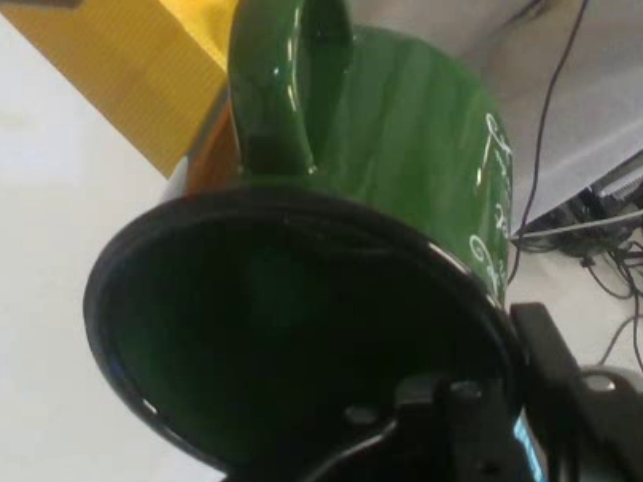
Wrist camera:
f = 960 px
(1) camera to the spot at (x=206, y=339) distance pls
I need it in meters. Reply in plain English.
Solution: The depth is 0.206 metres.
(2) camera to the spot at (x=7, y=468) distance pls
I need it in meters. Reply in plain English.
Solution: The depth is 0.438 metres.
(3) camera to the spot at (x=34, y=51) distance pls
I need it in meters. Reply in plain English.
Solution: The depth is 0.579 metres.
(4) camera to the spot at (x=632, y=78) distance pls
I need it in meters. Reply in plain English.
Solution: The depth is 0.879 metres.
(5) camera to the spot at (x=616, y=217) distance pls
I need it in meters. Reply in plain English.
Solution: The depth is 1.879 metres.
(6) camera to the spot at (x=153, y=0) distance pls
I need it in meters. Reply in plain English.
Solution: The depth is 0.821 metres.
